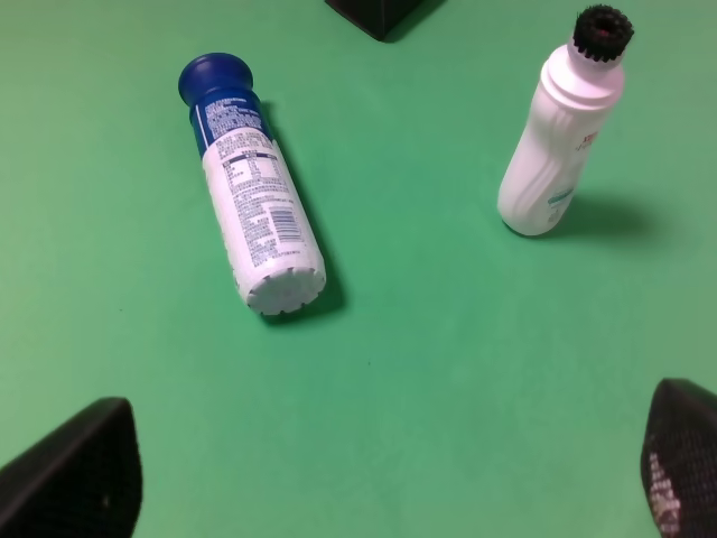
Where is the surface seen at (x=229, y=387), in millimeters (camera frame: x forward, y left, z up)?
(372, 70, -65)

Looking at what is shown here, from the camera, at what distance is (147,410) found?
1.195 ft

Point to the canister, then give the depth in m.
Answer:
[252,189], 0.376 m

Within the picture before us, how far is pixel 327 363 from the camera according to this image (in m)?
0.380

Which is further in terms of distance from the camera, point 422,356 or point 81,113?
point 81,113

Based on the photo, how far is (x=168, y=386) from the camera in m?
0.372

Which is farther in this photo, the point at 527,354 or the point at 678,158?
the point at 678,158

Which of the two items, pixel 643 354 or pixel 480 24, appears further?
pixel 480 24

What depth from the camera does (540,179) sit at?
367 millimetres

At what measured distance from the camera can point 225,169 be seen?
0.387 metres

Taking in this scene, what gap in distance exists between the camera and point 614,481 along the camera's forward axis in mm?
349

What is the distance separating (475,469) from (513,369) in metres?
0.061

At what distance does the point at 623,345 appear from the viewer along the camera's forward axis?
38.9cm

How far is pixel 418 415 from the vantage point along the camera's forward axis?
14.40 inches

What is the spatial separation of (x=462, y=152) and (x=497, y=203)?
4.7 cm

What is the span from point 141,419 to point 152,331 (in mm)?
52

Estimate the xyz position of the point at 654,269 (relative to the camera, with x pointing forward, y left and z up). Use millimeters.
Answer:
(415, -179, -2)

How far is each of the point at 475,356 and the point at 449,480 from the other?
0.071m
